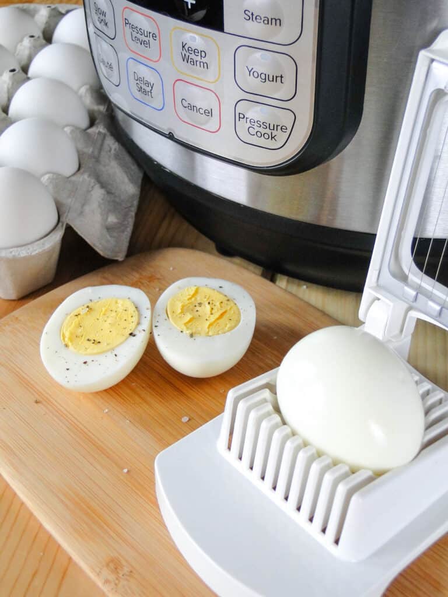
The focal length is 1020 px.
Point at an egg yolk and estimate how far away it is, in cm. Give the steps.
Location: (100, 325)
Opposite edges: (62, 340), (137, 310)
Size in pixels = sqrt((137 - 62)**2 + (340 - 310)**2) = 81 px
True size ~ 3.5 cm
Distance from the camera = focal length * true size / size in pixels = 1020 * 3.5 / 81 = 44.1 cm
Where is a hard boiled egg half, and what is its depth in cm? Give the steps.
Location: (96, 337)
Opposite edges: (52, 376), (144, 293)
Size in pixels = sqrt((144 - 52)**2 + (376 - 293)**2) = 124 px
True size ~ 5.4 cm
Distance from the camera = focal length * true size / size in pixels = 1020 * 5.4 / 124 = 44.4 cm
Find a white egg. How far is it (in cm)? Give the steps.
Location: (352, 399)
Opposite edges: (293, 346), (415, 455)
Size in pixels = sqrt((415 - 293)**2 + (455 - 346)**2) = 164 px
True size ~ 5.6 cm
Distance from the camera = focal length * true size / size in pixels = 1020 * 5.6 / 164 = 34.8 cm
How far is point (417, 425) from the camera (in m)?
0.352
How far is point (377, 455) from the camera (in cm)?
34.8
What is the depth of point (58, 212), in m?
0.495
